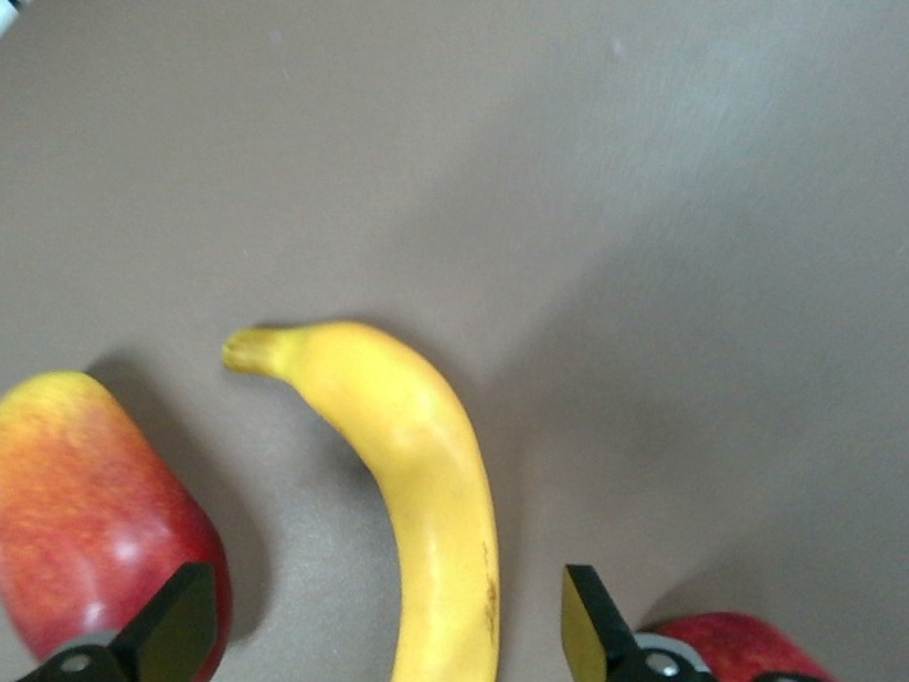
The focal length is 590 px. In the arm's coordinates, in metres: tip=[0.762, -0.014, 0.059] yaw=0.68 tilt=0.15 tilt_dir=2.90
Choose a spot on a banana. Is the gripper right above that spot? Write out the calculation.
Banana: at (421, 488)
Where the gripper would land: (400, 570)
Gap right in the image: about 0.008 m
Gap up in the image: about 0.026 m
Image right, in the arm's axes = (cos(yaw), sin(yaw)) = (cos(0.68), sin(0.68)) = (0.778, 0.629)
Image up, in the arm's axes = (-sin(yaw), cos(yaw)) = (-0.629, 0.778)
Move = gap right * image right + gap up * image up = 0.008 * (0.778, 0.629) + 0.026 * (-0.629, 0.778) = (-0.010, 0.025) m
New position = tip + move = (0.762, -0.014) + (-0.010, 0.025) = (0.752, 0.011) m
Length of the move = sqrt((-0.010)^2 + 0.025^2) = 0.027 m
Lined up (within 0.02 m)? 0.027 >= 0.02, so no
